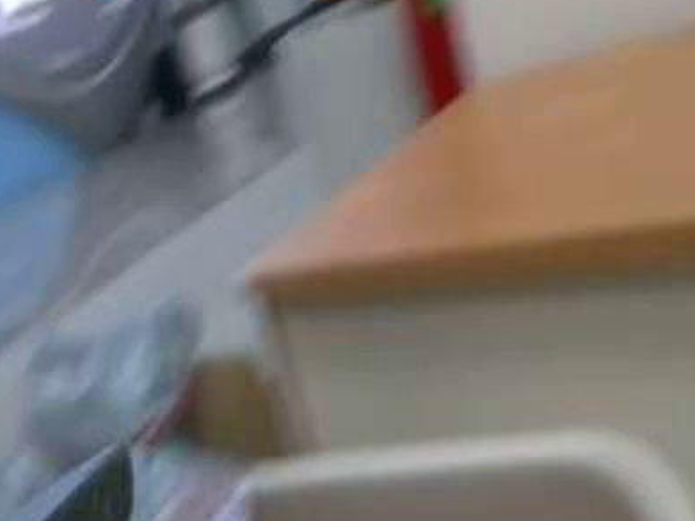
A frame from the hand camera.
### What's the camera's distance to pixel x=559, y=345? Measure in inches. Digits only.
18.6

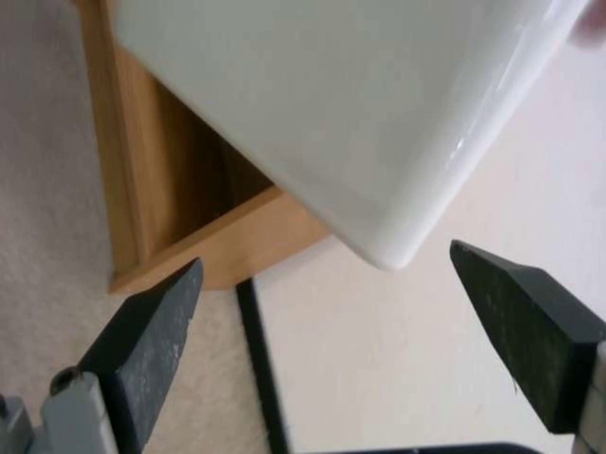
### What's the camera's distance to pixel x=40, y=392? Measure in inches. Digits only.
12.9

